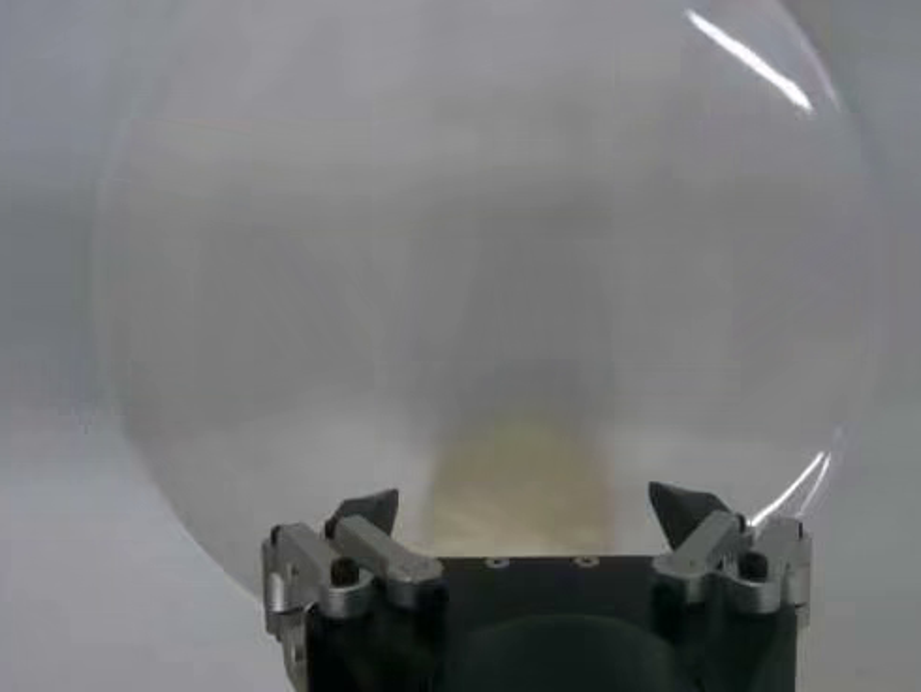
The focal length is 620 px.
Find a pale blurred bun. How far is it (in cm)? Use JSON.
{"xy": [523, 486], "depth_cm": 27.0}
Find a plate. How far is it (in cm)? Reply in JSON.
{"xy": [271, 245], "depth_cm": 25.1}
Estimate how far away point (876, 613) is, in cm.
29.8
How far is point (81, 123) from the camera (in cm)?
24.6
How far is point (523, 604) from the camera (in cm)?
14.8
